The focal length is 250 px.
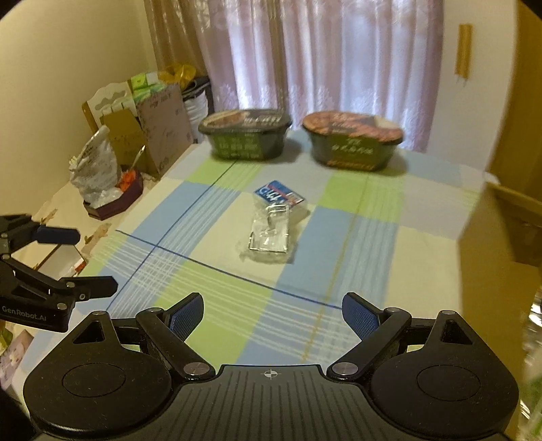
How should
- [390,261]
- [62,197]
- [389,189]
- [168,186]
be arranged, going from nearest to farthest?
[390,261] < [389,189] < [168,186] < [62,197]

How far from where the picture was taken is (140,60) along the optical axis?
139.4 cm

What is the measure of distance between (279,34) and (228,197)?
3.834 ft

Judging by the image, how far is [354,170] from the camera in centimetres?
49.2

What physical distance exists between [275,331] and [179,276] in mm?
165

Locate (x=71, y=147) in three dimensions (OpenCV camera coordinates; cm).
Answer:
(-127.2, -55.5, 117.8)

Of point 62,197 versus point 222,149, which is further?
point 62,197

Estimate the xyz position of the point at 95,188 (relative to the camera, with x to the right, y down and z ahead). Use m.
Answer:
(-0.780, -0.204, 0.920)

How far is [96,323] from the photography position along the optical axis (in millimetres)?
70

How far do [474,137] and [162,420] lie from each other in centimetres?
88.8

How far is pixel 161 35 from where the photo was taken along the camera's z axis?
4.088 ft

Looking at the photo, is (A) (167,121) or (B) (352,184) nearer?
(B) (352,184)

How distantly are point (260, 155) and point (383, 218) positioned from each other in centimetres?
28.8

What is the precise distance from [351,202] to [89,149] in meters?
1.073

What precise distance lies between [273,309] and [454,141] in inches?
36.42

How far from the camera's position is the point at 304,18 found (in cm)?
96.2

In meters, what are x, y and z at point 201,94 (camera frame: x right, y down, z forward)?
(-0.413, -0.840, 1.318)

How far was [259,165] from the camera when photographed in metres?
0.533

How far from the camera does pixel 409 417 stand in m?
0.036

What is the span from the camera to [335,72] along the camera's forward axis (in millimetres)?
1168

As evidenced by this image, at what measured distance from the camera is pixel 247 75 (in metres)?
1.288

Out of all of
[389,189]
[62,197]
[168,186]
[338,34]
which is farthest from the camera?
[62,197]
